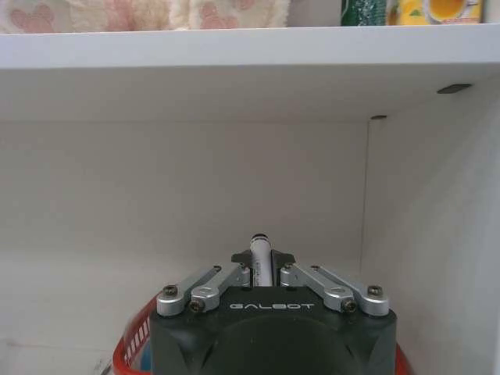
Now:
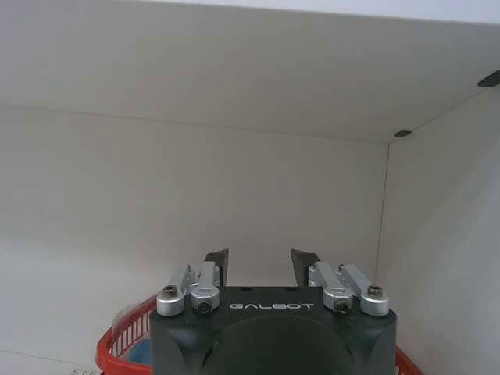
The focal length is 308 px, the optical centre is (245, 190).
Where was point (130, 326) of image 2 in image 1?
[138, 330]
